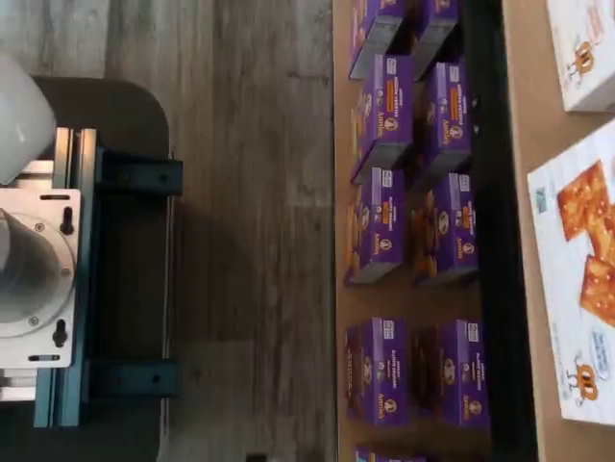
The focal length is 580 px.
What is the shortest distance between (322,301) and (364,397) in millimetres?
272

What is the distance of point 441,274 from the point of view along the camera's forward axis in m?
0.879

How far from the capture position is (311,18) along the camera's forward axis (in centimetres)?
119.1

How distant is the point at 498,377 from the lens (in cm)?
37.3

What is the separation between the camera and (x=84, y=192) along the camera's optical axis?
0.642 metres

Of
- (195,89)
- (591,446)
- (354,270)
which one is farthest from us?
(195,89)

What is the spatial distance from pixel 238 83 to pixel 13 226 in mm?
720

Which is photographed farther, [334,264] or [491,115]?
[334,264]

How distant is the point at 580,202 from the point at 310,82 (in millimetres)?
921

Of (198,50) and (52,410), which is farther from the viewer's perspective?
(198,50)

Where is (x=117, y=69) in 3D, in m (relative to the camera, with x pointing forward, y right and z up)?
(1.107, -0.376, 0.325)

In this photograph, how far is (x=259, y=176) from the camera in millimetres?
1097

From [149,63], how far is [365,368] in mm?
719

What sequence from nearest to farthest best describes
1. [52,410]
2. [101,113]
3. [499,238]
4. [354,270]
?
[499,238]
[52,410]
[101,113]
[354,270]

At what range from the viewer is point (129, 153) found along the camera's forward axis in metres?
0.680

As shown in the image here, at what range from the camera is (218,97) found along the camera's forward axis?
1.125 metres

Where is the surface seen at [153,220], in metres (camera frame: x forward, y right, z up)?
(0.719, -0.201, 0.025)

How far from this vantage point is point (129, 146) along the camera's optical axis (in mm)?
734

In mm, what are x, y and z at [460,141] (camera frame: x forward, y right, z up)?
(862, 215, 149)

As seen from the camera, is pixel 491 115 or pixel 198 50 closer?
pixel 491 115

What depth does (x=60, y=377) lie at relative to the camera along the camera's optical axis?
0.603 m

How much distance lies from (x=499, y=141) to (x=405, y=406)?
468mm

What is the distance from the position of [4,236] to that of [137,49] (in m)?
0.768
